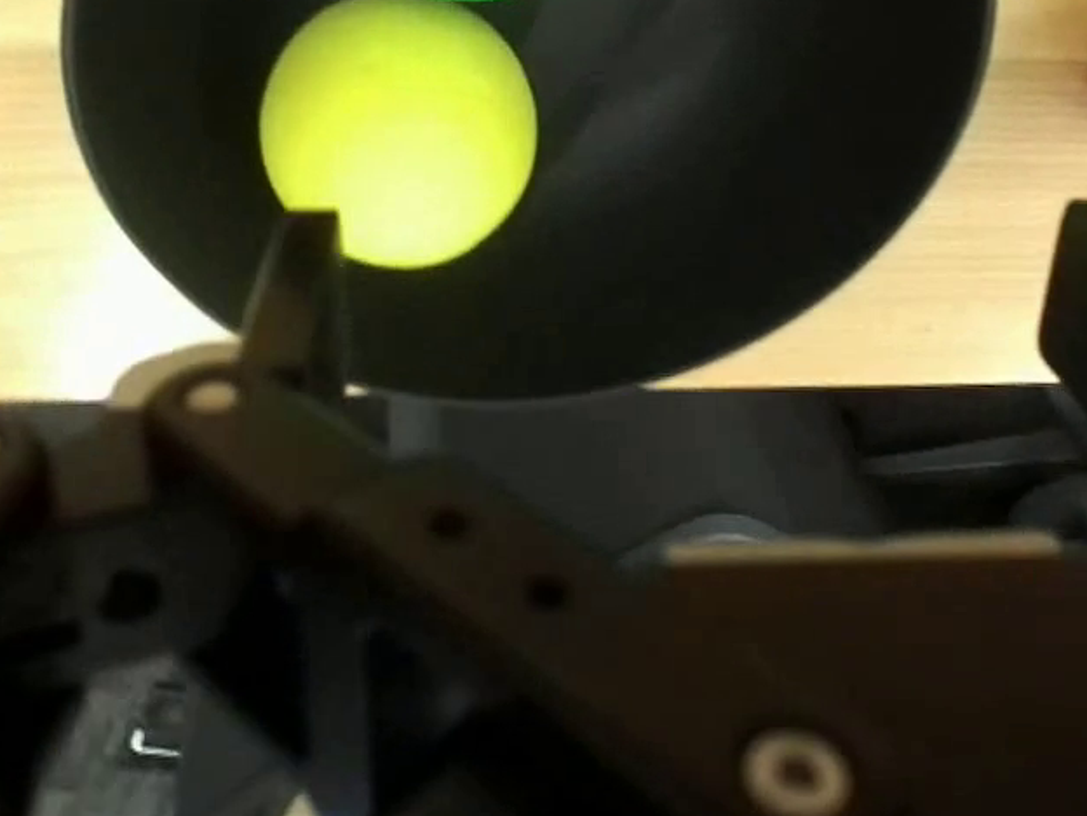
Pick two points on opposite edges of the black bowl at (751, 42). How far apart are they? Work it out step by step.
Real size ~ 16.1 cm
Edge pixels: (67, 6), (992, 6)
Size in pixels = 992 - 67 = 925 px
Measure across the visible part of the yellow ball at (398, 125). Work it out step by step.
Real size ~ 5.5 cm
Edge pixels: (291, 42), (510, 212)
Size in pixels = sqrt((510 - 291)**2 + (212 - 42)**2) = 277 px
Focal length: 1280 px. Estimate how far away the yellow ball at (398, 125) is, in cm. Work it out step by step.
Distance = focal length * real size / size in pixels = 1280 * 5.5 / 277 = 25.4 cm
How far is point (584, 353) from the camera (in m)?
0.293
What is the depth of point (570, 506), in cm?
135.7
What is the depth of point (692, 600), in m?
0.084
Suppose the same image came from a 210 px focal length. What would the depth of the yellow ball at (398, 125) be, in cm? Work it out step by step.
Distance = focal length * real size / size in pixels = 210 * 5.5 / 277 = 4.2 cm
